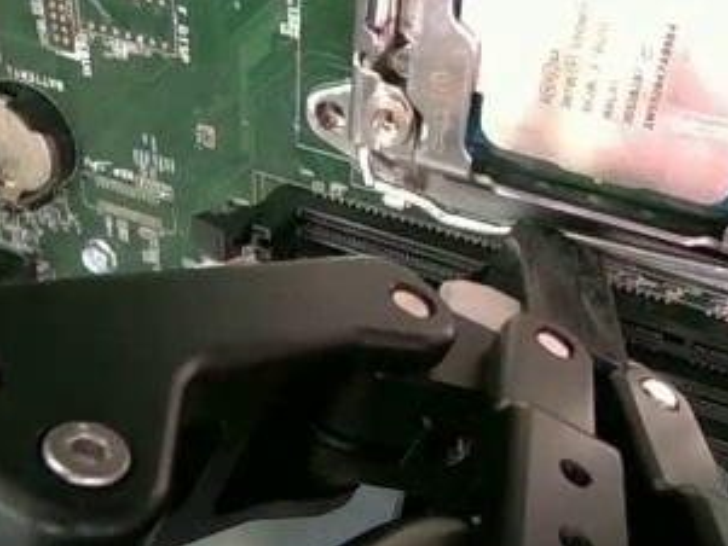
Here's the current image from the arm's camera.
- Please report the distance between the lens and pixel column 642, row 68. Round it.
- around 13 centimetres
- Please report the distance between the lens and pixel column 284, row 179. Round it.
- around 18 centimetres
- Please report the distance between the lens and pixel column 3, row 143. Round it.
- around 20 centimetres
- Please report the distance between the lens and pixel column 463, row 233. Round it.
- around 17 centimetres
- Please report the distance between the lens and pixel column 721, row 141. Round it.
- around 13 centimetres
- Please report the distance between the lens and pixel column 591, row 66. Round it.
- around 13 centimetres
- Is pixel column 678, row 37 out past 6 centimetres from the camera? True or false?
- true
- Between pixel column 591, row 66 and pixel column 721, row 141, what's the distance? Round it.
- around 2 centimetres
